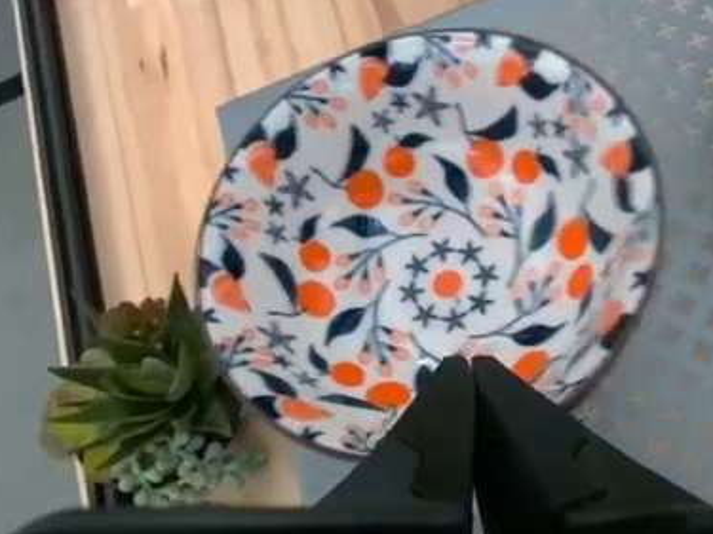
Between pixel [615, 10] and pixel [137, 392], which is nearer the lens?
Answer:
pixel [615, 10]
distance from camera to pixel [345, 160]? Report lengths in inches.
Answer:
~7.8 inches
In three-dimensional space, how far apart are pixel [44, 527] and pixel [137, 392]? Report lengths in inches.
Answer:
~11.9 inches
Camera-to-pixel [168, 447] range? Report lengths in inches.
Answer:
~13.1 inches
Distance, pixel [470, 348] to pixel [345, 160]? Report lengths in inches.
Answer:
~2.8 inches
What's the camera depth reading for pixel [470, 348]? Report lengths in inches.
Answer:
~7.3 inches
